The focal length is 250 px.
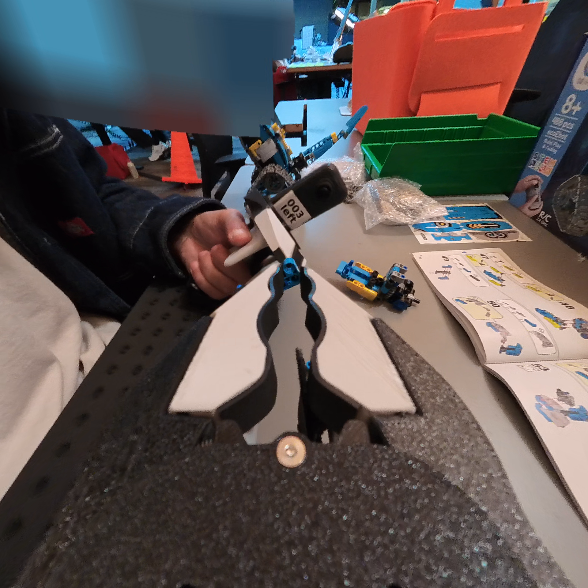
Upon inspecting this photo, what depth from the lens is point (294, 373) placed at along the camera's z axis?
240 millimetres

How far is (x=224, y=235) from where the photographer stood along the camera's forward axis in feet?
0.82

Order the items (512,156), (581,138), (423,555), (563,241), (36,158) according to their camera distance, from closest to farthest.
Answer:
(423,555) → (36,158) → (581,138) → (563,241) → (512,156)

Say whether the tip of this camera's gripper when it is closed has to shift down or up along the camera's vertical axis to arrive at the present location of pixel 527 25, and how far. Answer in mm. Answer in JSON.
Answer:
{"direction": "up", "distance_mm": 525}

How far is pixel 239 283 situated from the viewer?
0.829ft

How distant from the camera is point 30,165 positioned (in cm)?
23.2

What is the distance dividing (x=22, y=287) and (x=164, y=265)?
0.410ft

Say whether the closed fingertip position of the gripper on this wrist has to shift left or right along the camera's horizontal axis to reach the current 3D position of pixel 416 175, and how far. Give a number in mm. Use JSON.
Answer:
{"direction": "right", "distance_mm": 234}

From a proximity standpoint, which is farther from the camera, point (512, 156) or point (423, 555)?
point (512, 156)

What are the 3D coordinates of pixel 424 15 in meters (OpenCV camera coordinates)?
(0.254, -0.543, 0.482)

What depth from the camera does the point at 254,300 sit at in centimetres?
10.5

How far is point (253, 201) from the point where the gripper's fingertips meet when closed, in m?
0.10

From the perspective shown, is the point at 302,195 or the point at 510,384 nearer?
the point at 510,384

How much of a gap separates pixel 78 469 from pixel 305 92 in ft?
11.06

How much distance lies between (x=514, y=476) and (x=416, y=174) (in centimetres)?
46.7

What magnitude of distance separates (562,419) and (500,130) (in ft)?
2.02

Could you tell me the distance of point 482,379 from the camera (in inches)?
8.98

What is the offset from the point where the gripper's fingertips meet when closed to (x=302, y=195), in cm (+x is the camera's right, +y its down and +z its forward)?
(1.0, -9.7, 12.9)

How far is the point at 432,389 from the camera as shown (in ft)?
0.22

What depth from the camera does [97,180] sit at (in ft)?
1.04

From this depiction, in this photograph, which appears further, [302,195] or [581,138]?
[581,138]

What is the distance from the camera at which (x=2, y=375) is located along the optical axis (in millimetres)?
216

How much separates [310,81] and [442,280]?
312.1cm

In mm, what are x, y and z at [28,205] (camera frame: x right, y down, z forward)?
(-262, -87, 243)

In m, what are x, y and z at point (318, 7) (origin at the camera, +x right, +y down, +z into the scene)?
(0.408, -4.793, 4.131)

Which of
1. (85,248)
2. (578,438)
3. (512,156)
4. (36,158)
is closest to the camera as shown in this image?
(578,438)

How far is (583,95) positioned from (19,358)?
0.72m
